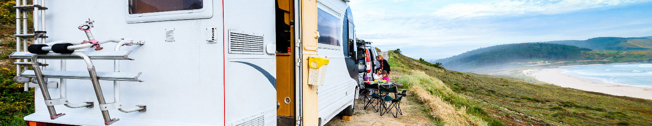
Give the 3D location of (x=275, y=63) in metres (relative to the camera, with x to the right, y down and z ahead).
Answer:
(-0.52, 0.01, 3.19)

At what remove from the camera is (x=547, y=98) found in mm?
20266

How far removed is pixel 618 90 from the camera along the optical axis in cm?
3269

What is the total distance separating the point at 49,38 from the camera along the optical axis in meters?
2.77

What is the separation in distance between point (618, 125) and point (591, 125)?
1830 millimetres

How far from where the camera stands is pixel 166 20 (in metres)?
2.42

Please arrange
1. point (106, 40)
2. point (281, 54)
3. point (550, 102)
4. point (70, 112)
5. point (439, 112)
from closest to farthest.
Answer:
point (106, 40), point (70, 112), point (281, 54), point (439, 112), point (550, 102)

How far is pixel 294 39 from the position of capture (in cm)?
353

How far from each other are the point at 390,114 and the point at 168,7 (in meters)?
6.02

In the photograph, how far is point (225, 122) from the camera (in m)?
2.35

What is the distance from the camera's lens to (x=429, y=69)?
111 feet

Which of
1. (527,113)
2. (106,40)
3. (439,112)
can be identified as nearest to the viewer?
(106,40)

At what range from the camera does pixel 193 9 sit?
2.35 meters

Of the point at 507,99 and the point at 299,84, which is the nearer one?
the point at 299,84

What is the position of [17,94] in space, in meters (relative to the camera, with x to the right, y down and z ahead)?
(-5.35, 0.56, 5.36)

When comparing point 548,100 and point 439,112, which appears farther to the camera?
point 548,100

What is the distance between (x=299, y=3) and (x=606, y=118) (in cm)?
1791

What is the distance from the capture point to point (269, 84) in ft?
10.1

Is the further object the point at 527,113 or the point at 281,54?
the point at 527,113

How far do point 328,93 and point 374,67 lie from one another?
20.9ft

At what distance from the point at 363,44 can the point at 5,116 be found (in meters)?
7.46

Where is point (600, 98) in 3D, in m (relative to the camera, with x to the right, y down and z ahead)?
(21.70, 2.79, 24.47)

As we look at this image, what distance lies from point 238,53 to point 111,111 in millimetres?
1204
